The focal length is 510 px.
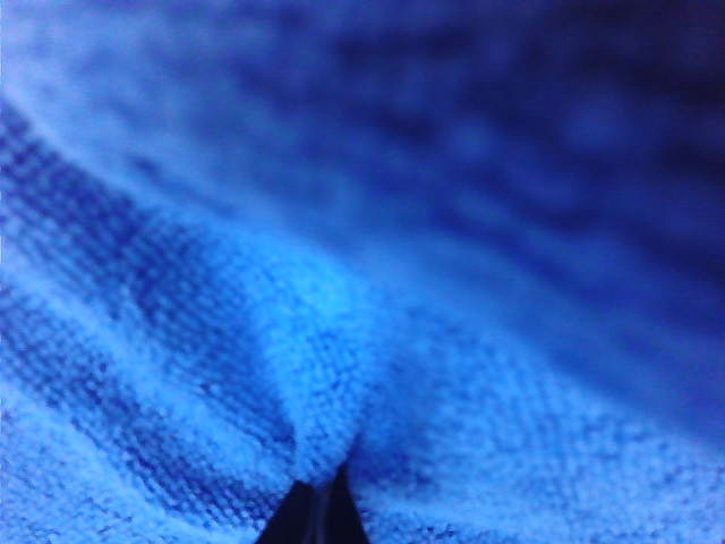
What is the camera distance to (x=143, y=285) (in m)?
0.091

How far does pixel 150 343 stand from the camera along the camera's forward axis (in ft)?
0.308

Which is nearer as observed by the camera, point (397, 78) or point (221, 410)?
point (397, 78)

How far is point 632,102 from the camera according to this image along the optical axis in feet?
0.238

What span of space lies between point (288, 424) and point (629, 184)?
0.229ft

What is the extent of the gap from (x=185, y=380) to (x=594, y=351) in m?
0.072

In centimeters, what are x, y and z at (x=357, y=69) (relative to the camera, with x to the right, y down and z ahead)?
(-0.2, -3.0, 7.6)

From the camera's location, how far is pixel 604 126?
0.244 feet

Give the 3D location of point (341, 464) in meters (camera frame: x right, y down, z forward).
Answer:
(-0.005, 0.034, 0.091)

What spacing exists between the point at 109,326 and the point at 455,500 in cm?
7.2

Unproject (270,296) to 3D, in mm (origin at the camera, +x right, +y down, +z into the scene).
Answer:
(-17, 5, 91)

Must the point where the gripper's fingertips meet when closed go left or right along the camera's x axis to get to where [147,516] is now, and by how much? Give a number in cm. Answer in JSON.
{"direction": "left", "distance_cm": 3.6}

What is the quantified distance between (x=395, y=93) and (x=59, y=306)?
0.225 feet

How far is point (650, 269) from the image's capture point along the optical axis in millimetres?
79

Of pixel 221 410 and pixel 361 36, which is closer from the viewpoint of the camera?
pixel 361 36

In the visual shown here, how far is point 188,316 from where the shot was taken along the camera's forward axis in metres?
0.093

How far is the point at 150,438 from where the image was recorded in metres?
0.102

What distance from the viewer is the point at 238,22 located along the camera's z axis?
7.4 cm

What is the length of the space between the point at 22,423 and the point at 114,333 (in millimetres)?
28

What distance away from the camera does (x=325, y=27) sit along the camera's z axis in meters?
0.074

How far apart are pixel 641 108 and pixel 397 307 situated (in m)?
0.047

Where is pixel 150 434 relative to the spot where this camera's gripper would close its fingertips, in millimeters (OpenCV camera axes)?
(-34, -5, 6)

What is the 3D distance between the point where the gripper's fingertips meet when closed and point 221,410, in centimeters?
2.2
